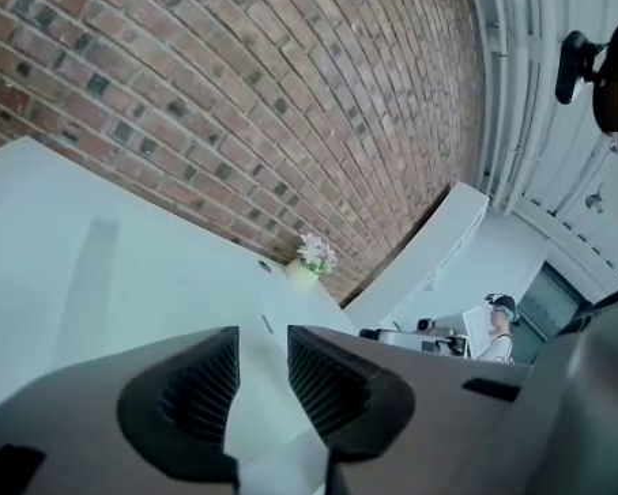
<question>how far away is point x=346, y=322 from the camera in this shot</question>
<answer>35.2 inches</answer>
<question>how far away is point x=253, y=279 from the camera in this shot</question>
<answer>22.3 inches</answer>
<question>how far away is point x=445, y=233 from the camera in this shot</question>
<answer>53.2 inches</answer>
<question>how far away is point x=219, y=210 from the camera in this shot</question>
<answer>22.1 inches</answer>
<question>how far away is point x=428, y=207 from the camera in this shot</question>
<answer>58.0 inches</answer>
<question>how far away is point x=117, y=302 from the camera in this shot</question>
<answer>8.0 inches</answer>
